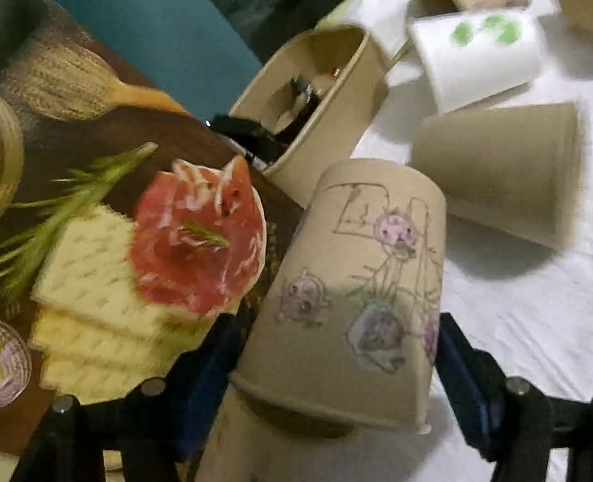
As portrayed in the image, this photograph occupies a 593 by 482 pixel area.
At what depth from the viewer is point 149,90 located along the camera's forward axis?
0.473ft

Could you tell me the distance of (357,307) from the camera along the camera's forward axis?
9.4 cm

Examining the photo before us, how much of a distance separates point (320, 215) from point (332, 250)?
0.019 m

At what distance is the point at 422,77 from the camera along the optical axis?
0.249m

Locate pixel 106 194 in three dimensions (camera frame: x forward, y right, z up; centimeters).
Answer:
(13.9, -9.0, 2.1)

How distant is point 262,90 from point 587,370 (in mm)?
333

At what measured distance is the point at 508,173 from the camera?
0.121 m

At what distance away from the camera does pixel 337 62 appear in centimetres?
29.7

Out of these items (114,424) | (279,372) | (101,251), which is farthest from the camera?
(101,251)

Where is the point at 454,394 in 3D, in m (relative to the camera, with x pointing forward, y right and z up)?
(0.083, 0.045, -0.046)

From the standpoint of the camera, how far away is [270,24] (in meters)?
0.916

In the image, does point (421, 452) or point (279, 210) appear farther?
point (279, 210)

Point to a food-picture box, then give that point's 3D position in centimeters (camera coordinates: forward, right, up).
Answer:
(81, 209), at (13.1, -9.9, 1.4)

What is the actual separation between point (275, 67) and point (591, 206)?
0.982 feet

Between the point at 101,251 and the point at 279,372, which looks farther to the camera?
the point at 101,251

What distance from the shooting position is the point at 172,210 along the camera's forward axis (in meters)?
0.164

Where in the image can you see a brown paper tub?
(315, 105)

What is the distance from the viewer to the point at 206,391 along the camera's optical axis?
0.273 ft

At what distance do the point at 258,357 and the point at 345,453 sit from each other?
122mm
